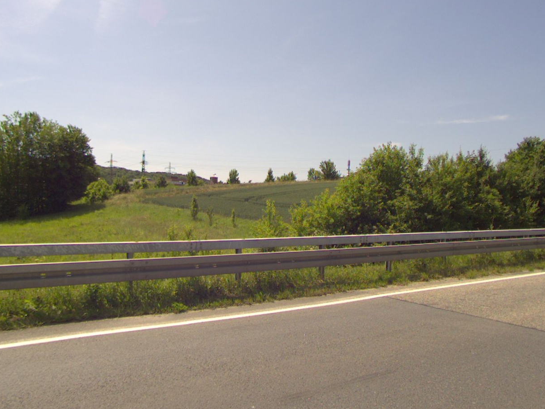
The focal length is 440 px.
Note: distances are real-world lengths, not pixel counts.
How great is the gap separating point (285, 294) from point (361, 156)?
79.7ft

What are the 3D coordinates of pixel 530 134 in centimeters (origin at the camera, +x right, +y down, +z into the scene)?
(2009, -531, 3792)

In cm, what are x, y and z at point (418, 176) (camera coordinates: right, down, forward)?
(873, -163, 2839)

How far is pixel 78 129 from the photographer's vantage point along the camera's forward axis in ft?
233

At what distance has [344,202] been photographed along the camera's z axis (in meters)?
27.8

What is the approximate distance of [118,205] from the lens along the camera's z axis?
66.5 m

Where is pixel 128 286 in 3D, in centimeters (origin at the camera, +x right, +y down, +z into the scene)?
(-221, 121, 655)

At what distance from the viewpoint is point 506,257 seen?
1322 centimetres

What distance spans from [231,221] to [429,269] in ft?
122

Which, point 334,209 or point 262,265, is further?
point 334,209

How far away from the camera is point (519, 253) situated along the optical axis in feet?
44.5

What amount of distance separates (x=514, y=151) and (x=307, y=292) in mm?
35525

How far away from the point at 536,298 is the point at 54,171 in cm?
7104

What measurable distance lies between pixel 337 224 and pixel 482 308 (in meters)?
22.0

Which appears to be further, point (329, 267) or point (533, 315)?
point (329, 267)

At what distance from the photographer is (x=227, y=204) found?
58.1 meters

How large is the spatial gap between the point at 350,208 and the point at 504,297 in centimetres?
2128

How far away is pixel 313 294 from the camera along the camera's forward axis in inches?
310

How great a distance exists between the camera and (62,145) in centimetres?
6749

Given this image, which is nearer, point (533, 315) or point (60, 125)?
point (533, 315)

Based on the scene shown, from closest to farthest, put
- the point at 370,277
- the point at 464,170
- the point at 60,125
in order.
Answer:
the point at 370,277
the point at 464,170
the point at 60,125

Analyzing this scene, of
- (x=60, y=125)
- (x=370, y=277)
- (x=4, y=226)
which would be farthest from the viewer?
(x=60, y=125)

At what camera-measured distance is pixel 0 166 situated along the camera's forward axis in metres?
63.6
